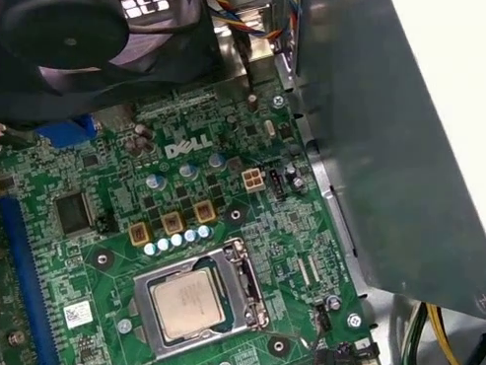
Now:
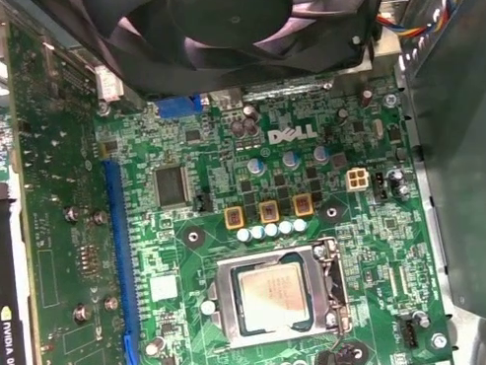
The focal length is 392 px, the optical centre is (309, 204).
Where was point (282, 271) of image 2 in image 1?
[192, 279]
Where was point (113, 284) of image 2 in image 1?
[19, 318]
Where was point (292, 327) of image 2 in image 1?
[211, 330]
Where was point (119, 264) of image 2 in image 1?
[25, 298]
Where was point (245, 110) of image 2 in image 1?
[137, 130]
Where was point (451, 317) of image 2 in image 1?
[365, 297]
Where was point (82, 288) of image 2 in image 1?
out of view
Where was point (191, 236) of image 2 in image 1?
[100, 259]
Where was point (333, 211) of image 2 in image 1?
[237, 213]
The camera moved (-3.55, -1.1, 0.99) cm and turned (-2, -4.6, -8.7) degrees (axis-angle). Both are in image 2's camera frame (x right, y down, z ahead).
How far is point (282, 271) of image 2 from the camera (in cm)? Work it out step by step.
Match in image 1: (192, 279)
Lens distortion: small
With the camera's turn undone = (192, 279) rotated by (2, 4.6, 8.7) degrees = (217, 248)
Parallax in x = 217 - 282 = -65 px
Pixels from centre = 217 - 309 = -92 px
Depth = (focal length * move right - pixels from centre * move ahead) / parallax = (392 * (-3.55) - (-92) * 0.99) / (-65) = (-1391.6 - (-91.08)) / (-65) = -1300.52 / (-65) = 20.0 cm
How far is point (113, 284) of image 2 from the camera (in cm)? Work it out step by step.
Match in image 1: (19, 318)
Lens distortion: small
With the camera's turn undone = (19, 318) rotated by (2, 4.6, 8.7) degrees = (55, 258)
Parallax in x = 55 - 113 = -58 px
Pixels from centre = 55 - 309 = -254 px
Depth = (focal length * move right - pixels from centre * move ahead) / parallax = (392 * (-3.55) - (-254) * 0.99) / (-58) = (-1391.6 - (-251.46)) / (-58) = -1140.14 / (-58) = 19.7 cm
